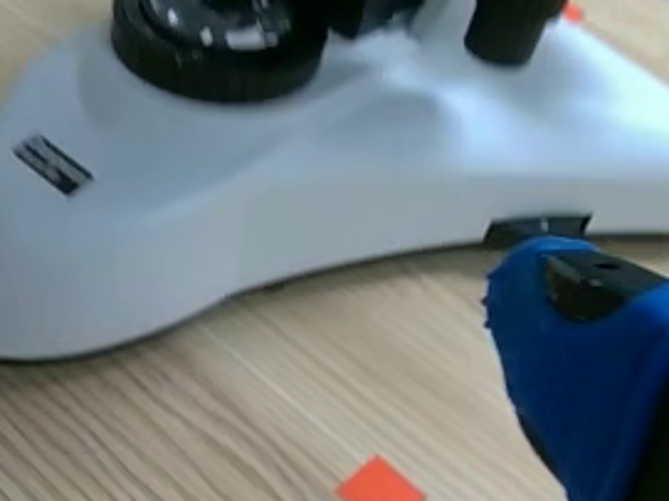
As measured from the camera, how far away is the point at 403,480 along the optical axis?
284mm

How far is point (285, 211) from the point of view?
0.946 ft

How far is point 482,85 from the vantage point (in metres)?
0.33

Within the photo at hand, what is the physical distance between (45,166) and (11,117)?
2.3cm

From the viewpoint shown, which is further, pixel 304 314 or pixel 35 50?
pixel 35 50

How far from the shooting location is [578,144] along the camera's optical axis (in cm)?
34.6

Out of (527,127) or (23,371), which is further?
(527,127)

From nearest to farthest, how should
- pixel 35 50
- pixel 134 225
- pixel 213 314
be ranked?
1. pixel 134 225
2. pixel 213 314
3. pixel 35 50

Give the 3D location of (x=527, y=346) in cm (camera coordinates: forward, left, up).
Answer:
(11.7, -2.2, -1.1)

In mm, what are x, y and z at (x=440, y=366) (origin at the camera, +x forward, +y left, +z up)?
(320, -34, -38)

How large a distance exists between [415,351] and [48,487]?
12.8cm

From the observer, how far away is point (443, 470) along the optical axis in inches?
11.45

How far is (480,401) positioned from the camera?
1.029 ft

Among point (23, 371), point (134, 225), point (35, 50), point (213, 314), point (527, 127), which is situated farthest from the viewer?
point (35, 50)

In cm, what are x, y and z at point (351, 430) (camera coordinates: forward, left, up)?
(29.3, -0.5, -5.4)

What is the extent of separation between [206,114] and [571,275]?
18.0 cm

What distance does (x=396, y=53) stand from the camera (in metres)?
0.32

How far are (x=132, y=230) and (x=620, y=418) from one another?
17.8 cm

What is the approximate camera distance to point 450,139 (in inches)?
12.46

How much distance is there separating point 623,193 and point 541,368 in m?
0.26

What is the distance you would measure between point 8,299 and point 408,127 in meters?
0.13

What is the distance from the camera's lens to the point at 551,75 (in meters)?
0.36

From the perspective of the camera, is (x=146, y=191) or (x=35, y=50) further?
(x=35, y=50)
